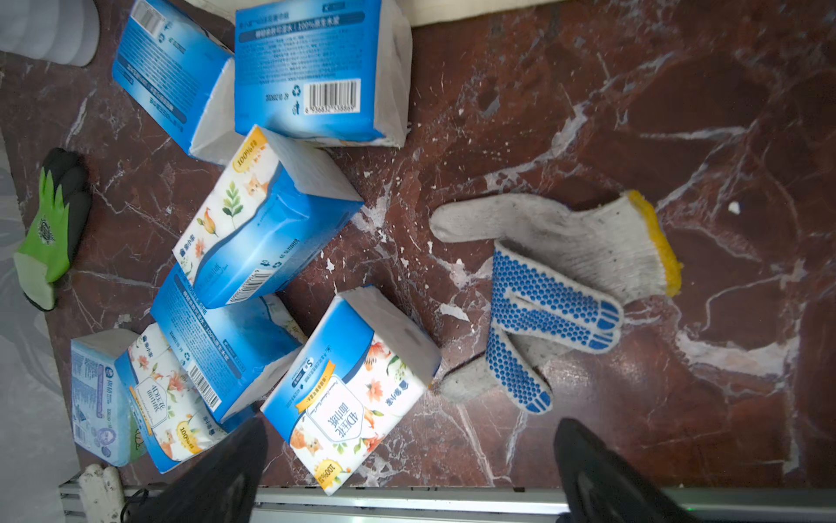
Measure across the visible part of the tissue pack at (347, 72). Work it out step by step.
True span ≈ 13.8 cm
Endpoints: (237, 71), (409, 73)
Span in the image = √((409 − 237)² + (73 − 71)²) = 172 px
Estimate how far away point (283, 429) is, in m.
0.246
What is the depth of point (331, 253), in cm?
30.5
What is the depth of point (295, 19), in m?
0.212
